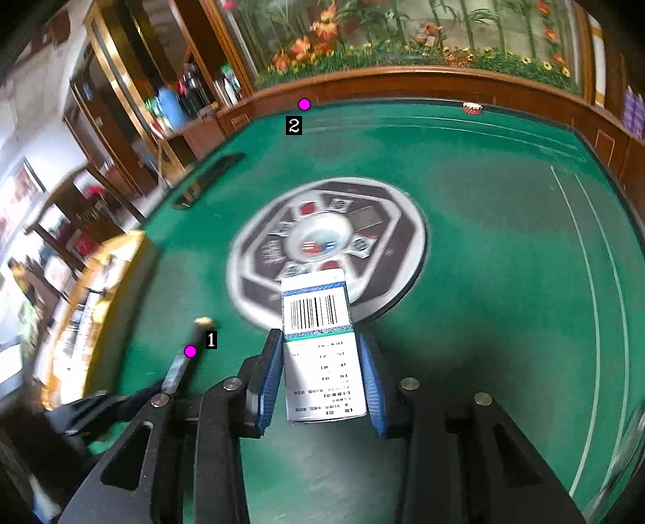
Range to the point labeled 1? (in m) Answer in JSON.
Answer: {"value_m": 0.180}
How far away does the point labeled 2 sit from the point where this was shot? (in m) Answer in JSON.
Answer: {"value_m": 1.099}
